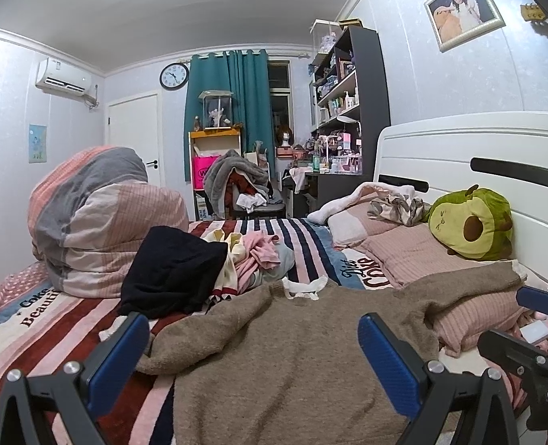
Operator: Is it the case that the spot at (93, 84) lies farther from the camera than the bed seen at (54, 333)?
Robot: yes
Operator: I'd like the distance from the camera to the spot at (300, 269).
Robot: Roughly 32.6 in.
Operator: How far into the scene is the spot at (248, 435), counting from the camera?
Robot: It's 9.0 in away.
